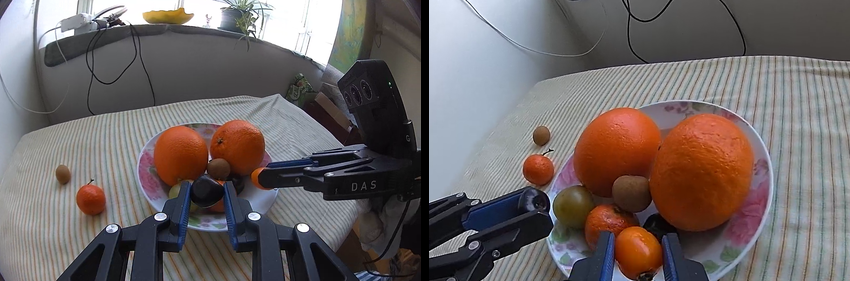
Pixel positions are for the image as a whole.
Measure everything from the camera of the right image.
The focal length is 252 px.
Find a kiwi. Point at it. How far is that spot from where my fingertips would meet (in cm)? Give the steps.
Where the fingertips would meet: pixel (636, 246), depth ≈ 12.9 cm
Kiwi: pixel (631, 192), depth ≈ 16.4 cm
Forward = object depth - fingertip depth = 16.4 - 12.9 = 3.5 cm
Right of the fingertips ≈ -0.3 cm
Down from the fingertips ≈ -2.6 cm
Straight-line distance = √(forward² + right² + down²) = √(3.5² + (-0.3)² + (-2.6)²) = 4.4 cm
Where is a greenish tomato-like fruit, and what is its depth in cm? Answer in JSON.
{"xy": [572, 205], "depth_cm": 17.9}
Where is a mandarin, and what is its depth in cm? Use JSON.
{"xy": [609, 222], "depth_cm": 16.1}
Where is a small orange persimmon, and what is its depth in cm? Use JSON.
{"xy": [637, 250], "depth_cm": 11.6}
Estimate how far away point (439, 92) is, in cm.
35.2
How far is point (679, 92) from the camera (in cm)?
28.2
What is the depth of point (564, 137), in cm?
32.3
